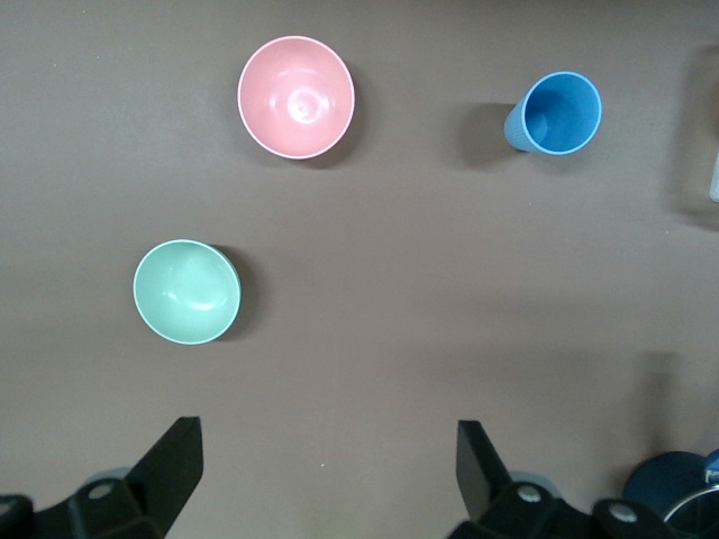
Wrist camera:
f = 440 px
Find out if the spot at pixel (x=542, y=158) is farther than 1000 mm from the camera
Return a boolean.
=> False
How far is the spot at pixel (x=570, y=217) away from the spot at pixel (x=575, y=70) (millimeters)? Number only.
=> 183
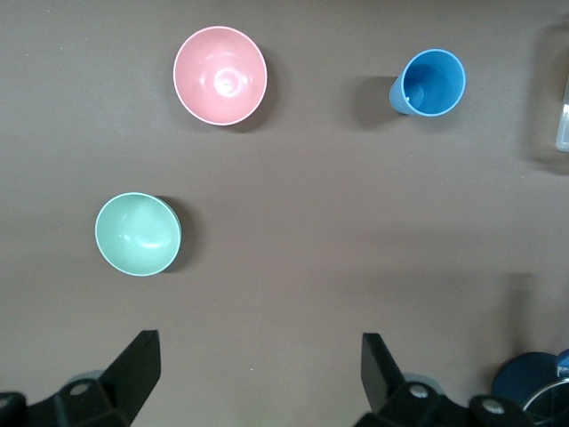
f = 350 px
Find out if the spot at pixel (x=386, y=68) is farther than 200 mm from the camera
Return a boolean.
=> True
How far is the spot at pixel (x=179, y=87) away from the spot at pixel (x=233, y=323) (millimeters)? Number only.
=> 403
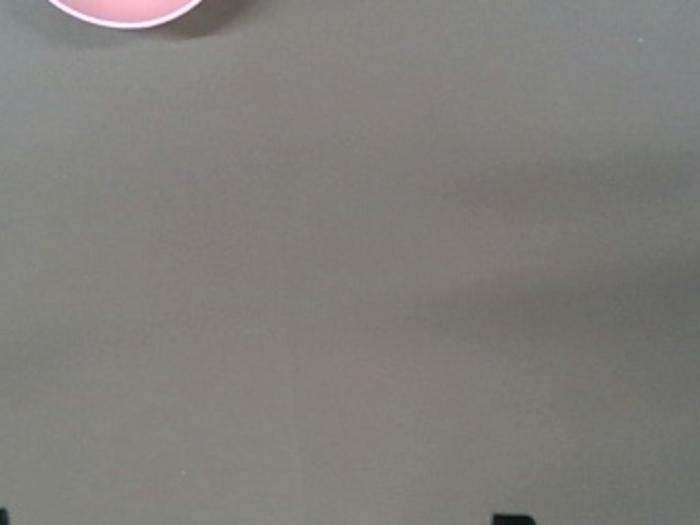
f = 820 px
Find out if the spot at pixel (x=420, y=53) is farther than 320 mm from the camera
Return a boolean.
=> True
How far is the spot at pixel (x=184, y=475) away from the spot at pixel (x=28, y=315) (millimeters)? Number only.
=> 158
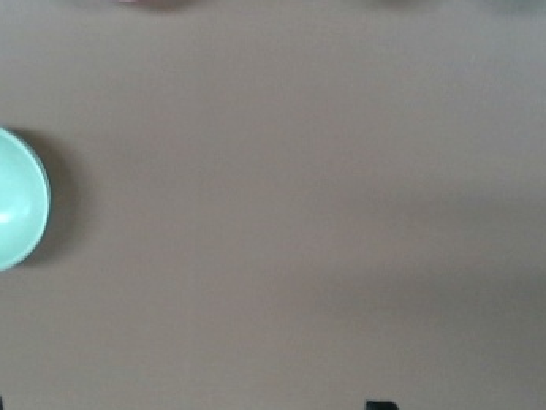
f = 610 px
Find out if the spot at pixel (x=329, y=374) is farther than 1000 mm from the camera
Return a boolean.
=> False
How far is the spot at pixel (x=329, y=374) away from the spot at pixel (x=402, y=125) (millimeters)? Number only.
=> 254
